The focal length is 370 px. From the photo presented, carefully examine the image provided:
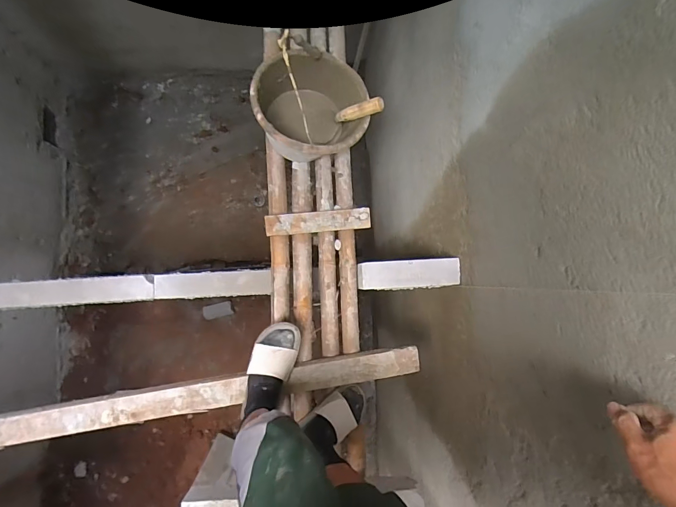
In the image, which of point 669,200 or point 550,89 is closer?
point 669,200

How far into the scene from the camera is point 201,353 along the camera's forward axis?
8.552 feet

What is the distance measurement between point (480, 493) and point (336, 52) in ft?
4.20

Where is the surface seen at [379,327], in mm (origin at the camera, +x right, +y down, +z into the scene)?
(257, 461, 2324)

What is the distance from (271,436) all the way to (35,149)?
259.4 cm

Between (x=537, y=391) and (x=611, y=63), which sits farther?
(x=537, y=391)

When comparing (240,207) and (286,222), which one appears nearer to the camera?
(286,222)

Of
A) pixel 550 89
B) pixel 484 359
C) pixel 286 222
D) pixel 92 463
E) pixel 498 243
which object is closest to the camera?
pixel 550 89

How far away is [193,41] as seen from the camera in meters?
2.43

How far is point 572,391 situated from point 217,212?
2.45 m

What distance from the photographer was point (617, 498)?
20.19 inches

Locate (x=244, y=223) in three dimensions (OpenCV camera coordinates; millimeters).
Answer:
(-656, -212, 2622)

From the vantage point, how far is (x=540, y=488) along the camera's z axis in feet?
2.25

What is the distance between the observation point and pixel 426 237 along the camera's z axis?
4.436 feet

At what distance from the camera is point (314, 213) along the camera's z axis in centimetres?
103.5

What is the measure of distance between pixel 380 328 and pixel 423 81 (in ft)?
4.78

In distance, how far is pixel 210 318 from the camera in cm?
259.9

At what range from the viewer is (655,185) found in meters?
0.45

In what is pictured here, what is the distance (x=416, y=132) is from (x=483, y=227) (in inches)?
26.22

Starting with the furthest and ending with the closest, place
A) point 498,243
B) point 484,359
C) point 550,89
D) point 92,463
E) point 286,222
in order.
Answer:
point 92,463, point 286,222, point 484,359, point 498,243, point 550,89

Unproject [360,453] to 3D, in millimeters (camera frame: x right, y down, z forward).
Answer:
(63, 556, 1041)

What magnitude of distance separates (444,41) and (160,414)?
1.28 metres

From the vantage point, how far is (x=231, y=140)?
8.910ft
